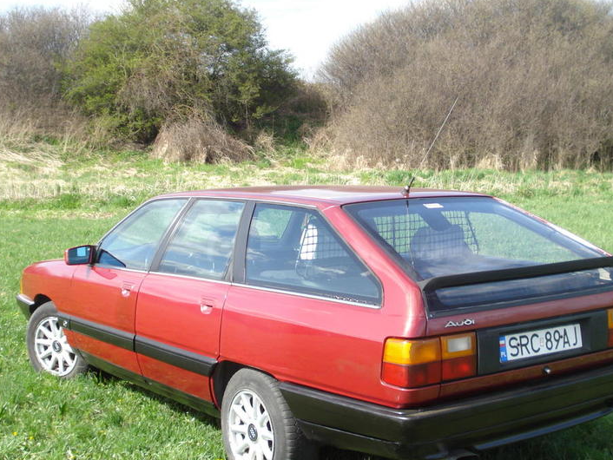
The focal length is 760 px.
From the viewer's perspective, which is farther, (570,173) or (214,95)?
(214,95)

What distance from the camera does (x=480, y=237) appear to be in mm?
4104

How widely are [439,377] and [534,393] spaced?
52cm

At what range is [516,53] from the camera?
31580mm

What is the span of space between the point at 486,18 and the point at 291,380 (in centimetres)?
3787

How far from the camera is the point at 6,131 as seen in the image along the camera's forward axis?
2885 centimetres

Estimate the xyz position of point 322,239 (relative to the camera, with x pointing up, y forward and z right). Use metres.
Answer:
(-0.05, 3.84, 0.08)

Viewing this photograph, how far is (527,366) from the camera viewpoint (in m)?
3.44

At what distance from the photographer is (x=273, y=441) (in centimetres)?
372

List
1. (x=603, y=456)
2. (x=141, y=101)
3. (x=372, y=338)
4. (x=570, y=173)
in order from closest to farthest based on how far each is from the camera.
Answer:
(x=372, y=338), (x=603, y=456), (x=570, y=173), (x=141, y=101)

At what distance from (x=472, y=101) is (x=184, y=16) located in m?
12.9

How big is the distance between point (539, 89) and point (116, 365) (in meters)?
26.7

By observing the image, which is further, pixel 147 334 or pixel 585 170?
pixel 585 170

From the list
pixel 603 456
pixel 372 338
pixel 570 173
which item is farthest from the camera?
pixel 570 173

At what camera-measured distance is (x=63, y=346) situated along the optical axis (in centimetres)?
568

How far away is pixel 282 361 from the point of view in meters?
3.63

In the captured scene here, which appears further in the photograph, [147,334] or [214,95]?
[214,95]

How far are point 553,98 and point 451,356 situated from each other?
2785cm

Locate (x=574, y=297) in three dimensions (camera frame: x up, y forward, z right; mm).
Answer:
(-326, 3677, 1297)

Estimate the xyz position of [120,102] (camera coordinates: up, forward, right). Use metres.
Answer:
(5.26, 31.98, -7.71)

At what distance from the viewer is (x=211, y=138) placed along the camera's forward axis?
3100 centimetres

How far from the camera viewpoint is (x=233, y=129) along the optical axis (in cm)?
3397

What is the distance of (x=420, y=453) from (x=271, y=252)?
1.36 meters
